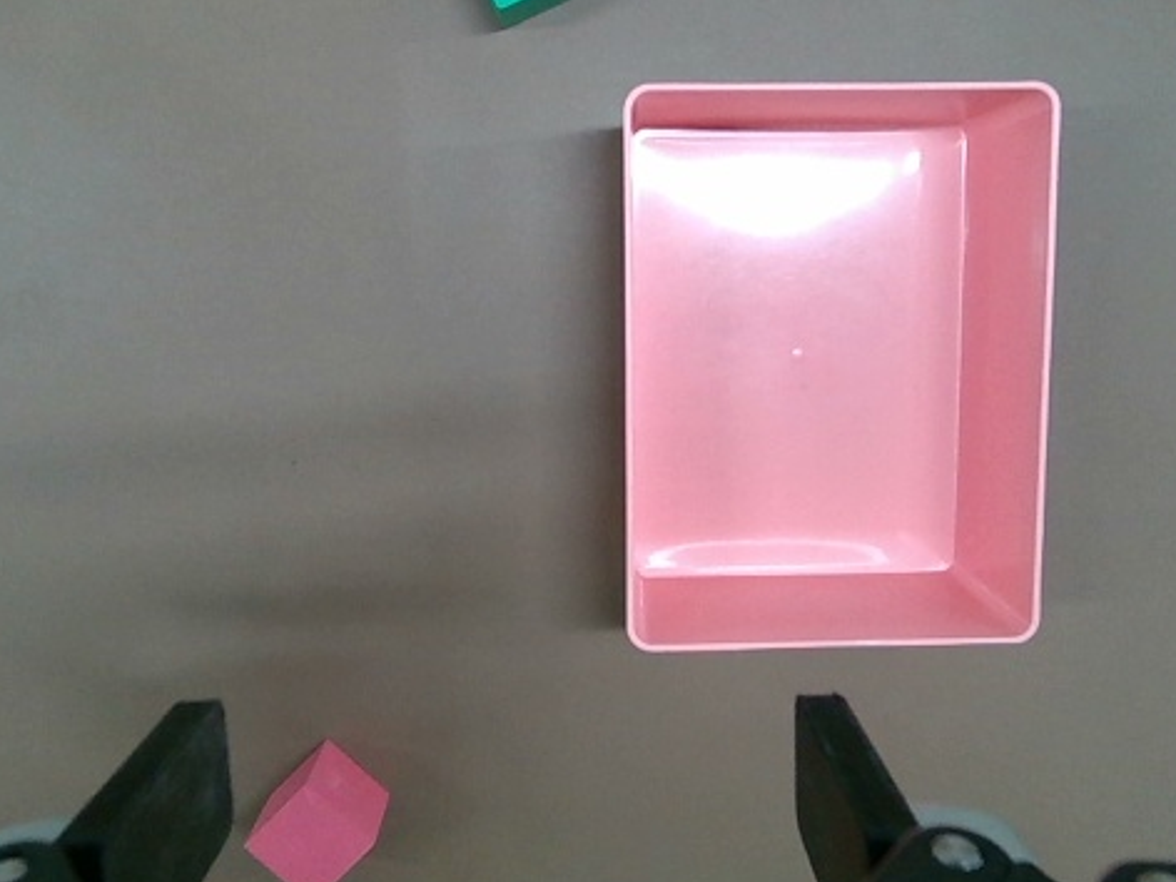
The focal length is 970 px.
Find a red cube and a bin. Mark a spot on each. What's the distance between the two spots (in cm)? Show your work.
Red cube: at (317, 818), depth ≈ 60.8 cm
Bin: at (801, 369), depth ≈ 64.4 cm
Difference in the image plane ≈ 42.4 cm
Depth difference = 64.4 - 60.8 = 3.6 cm
Distance = √(difference in the image plane² + depth difference²) = √(42.4² + 3.6²) = 42.6 cm
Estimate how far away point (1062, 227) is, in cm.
63.6
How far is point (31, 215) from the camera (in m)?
0.629
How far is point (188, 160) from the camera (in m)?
0.626
